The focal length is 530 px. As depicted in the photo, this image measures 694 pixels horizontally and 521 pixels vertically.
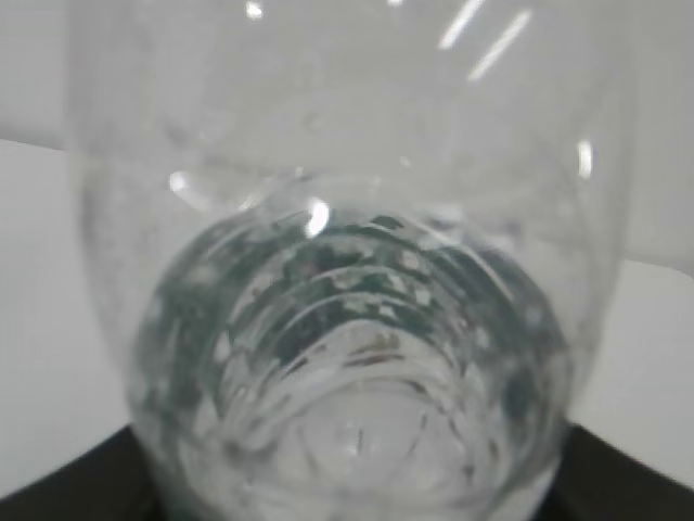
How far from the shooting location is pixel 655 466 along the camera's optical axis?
32.1 centimetres

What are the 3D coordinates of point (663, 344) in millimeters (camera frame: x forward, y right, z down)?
(413, 241, 80)

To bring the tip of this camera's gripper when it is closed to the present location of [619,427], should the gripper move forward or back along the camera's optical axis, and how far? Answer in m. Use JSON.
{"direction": "forward", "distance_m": 0.221}

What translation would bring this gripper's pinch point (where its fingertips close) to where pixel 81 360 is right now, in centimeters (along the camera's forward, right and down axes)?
(22.4, -17.1, 5.2)

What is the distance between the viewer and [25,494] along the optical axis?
6.3 centimetres

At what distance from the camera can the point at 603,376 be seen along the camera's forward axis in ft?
1.243

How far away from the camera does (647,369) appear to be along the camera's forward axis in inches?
15.29

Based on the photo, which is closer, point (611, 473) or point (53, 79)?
point (611, 473)

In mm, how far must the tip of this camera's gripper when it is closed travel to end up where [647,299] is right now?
426

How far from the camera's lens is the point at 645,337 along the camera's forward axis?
41.9 centimetres

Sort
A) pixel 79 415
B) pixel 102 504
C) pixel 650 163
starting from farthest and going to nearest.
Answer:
pixel 650 163 → pixel 79 415 → pixel 102 504

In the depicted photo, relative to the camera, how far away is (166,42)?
35.7 centimetres

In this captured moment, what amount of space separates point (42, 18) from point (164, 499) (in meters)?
0.549

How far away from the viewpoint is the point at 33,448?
0.959ft

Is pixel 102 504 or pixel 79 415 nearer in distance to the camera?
pixel 102 504

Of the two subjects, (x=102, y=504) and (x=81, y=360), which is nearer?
(x=102, y=504)

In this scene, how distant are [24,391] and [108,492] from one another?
31.3 centimetres

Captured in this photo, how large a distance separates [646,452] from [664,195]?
239 mm

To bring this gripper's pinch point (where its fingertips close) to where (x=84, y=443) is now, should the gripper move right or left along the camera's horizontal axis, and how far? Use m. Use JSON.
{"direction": "left", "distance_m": 0.146}

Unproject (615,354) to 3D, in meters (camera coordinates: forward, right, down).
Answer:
(0.399, 0.198, 0.084)

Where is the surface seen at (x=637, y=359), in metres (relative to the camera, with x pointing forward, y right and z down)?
(0.396, 0.212, 0.088)

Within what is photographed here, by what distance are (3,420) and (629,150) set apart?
0.484 m

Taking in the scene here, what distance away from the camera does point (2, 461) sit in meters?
0.284

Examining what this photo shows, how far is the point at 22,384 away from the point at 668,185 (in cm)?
51.2

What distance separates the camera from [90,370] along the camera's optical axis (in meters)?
0.340

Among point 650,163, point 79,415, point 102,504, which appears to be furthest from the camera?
point 650,163
